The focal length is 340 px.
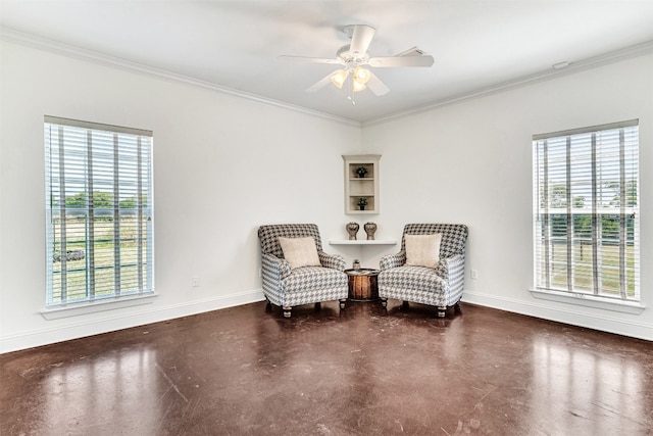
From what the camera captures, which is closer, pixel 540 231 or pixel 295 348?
pixel 295 348

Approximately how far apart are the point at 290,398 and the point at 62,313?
88.9 inches

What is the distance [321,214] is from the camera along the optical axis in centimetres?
498

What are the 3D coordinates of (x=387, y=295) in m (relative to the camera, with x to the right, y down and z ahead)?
(0.69, 0.88, 3.89)

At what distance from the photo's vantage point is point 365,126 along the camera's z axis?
5.39 metres

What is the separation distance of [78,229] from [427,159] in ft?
13.0

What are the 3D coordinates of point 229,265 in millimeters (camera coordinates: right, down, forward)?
(-1149, 566, 4051)

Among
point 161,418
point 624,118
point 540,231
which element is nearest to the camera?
point 161,418

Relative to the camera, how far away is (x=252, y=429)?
173 centimetres

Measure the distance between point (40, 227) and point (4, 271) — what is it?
1.32ft

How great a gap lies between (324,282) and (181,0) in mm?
2801

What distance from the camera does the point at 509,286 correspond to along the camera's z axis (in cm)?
383

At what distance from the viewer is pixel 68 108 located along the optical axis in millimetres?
2979

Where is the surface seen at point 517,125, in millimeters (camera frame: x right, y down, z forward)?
(2090, -1014, 3752)

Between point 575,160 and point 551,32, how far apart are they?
1.29 m

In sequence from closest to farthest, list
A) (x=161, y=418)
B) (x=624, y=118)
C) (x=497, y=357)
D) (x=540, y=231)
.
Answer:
(x=161, y=418) < (x=497, y=357) < (x=624, y=118) < (x=540, y=231)

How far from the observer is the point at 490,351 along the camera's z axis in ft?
8.80

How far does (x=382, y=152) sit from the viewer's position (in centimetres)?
514

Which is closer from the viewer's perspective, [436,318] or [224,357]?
[224,357]

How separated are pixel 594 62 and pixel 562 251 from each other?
5.88ft

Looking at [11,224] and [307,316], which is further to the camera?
[307,316]

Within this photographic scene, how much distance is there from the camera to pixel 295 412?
1.88 metres

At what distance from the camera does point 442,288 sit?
11.6 ft
